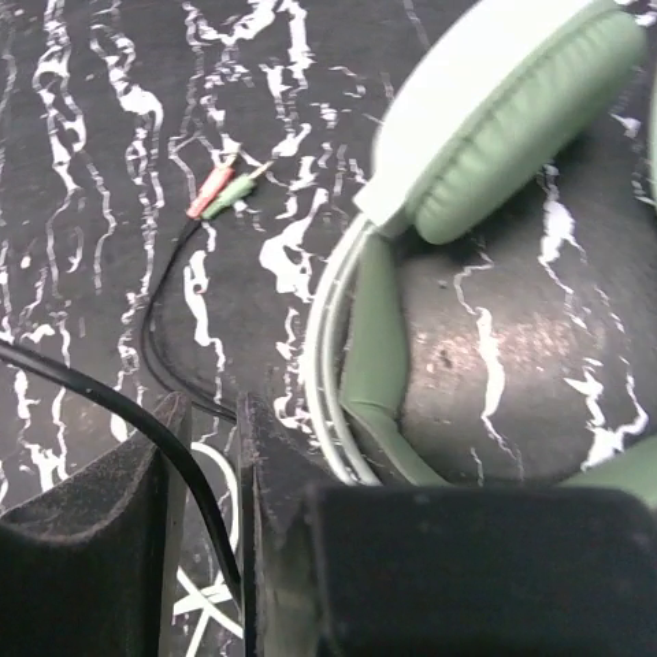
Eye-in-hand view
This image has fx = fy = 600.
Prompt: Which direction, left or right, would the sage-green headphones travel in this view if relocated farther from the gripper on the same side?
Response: right

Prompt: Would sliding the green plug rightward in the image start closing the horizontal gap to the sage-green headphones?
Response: yes

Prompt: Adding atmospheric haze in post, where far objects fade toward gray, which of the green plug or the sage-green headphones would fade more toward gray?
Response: the green plug

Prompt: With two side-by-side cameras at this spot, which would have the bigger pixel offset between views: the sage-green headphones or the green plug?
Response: the sage-green headphones

